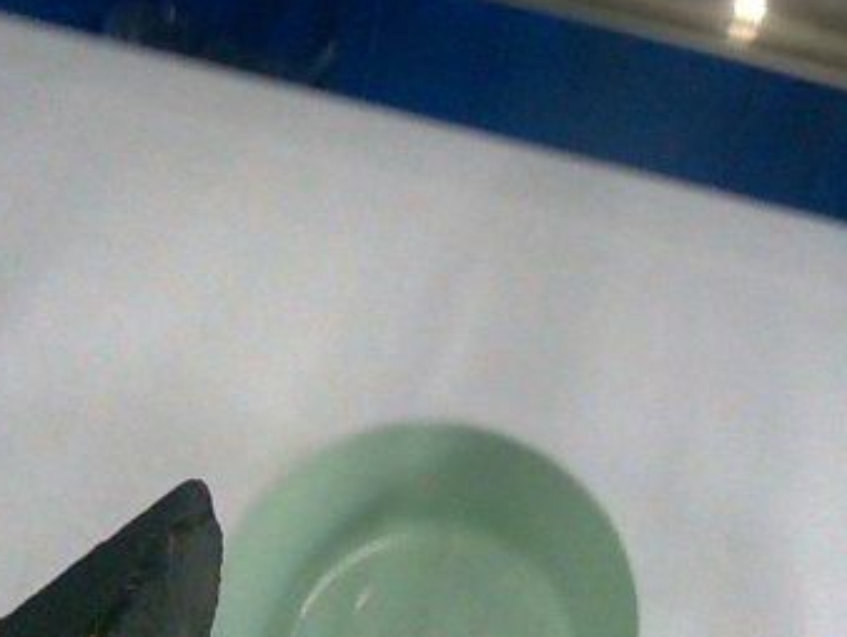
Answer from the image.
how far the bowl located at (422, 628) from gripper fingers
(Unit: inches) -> 9.3 in
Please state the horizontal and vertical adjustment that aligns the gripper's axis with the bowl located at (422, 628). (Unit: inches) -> left 2.0 in / down 7.0 in
